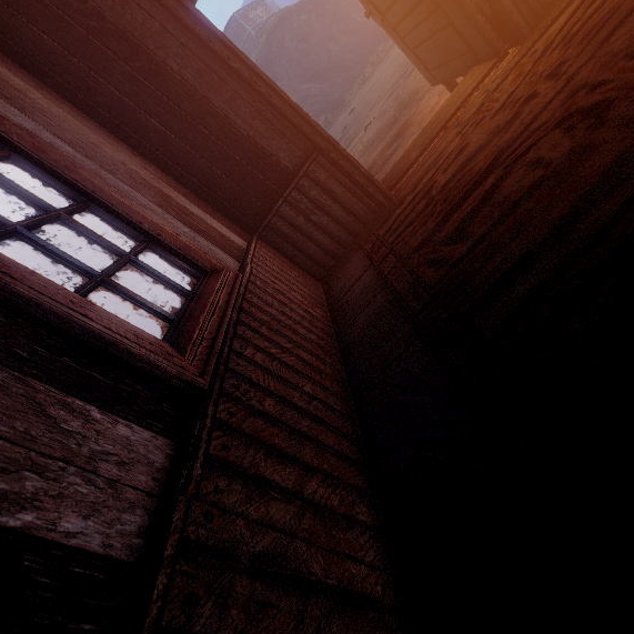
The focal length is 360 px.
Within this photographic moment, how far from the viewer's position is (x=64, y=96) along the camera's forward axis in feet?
9.64

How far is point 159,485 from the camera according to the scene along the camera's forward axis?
0.95 meters

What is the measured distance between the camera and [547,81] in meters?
2.26

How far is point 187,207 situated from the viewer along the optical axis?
9.58 feet

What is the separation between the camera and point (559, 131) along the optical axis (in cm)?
186

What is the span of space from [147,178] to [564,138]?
2.75 meters

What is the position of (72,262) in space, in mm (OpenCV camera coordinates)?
(-981, -217, 1458)

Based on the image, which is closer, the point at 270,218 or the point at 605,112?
the point at 605,112

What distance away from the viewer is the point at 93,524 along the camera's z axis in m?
0.78

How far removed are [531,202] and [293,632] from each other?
1.92m

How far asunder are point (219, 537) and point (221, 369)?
68cm

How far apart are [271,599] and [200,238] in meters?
2.25

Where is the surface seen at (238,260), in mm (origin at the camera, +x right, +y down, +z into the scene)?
(-600, -430, 2750)

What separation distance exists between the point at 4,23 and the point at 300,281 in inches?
112

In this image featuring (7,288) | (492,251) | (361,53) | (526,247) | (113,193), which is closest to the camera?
(7,288)

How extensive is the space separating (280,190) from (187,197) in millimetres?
829

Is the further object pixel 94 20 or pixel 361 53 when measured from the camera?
pixel 361 53

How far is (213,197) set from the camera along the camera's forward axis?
3.35 m

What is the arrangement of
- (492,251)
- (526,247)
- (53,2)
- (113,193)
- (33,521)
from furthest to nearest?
(53,2)
(113,193)
(492,251)
(526,247)
(33,521)

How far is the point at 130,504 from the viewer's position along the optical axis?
33.9 inches

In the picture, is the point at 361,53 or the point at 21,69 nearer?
the point at 21,69

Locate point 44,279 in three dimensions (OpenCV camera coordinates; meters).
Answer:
(-0.88, -0.12, 1.18)

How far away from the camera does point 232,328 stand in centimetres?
179
